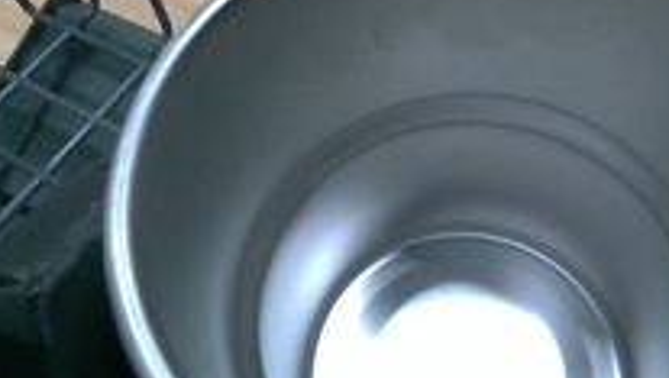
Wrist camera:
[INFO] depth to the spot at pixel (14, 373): 0.067 metres
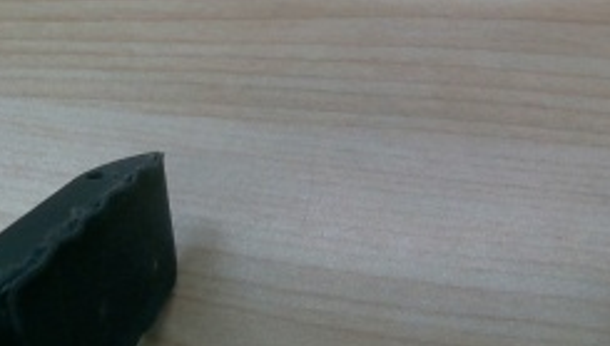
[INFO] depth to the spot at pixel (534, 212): 0.098 metres
